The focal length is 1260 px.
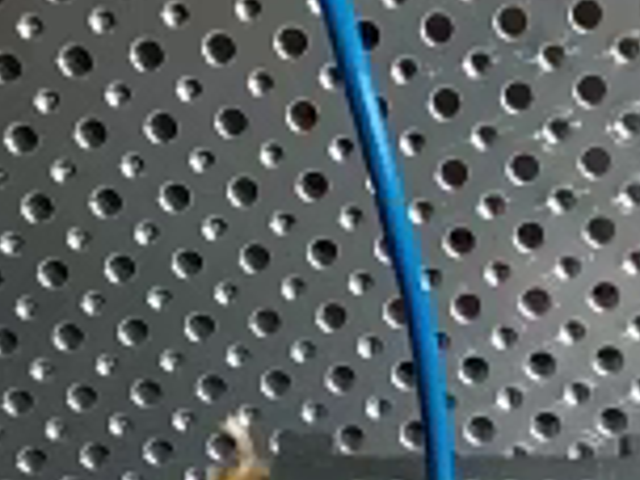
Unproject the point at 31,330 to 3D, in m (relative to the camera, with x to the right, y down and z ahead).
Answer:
(-0.086, 0.028, 0.391)

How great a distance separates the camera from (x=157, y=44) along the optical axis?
1.186 feet

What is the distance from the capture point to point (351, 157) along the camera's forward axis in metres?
0.360

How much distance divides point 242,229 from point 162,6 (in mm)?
65

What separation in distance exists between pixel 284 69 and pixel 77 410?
126 mm

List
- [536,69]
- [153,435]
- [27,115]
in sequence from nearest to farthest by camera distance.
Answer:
[536,69], [27,115], [153,435]

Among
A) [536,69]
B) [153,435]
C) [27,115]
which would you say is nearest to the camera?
[536,69]

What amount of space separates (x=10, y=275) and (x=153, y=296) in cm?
4.2

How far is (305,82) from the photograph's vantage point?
0.355 m

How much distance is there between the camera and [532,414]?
375 mm

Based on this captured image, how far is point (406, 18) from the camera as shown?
0.346 meters

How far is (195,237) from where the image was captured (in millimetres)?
374

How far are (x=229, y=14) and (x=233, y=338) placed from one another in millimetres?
95

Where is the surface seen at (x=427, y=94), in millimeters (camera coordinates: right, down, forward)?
(30, -40, 350)

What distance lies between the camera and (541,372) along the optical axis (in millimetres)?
374

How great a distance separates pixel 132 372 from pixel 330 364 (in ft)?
0.198

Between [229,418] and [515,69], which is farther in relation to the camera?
[229,418]

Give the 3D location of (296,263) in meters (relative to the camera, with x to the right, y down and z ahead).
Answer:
(-0.007, 0.007, 0.371)

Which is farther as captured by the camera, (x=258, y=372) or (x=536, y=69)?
(x=258, y=372)

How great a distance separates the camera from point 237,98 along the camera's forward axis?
1.180 ft

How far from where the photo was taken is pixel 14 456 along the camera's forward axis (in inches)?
15.97

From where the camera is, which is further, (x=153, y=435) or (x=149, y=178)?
(x=153, y=435)
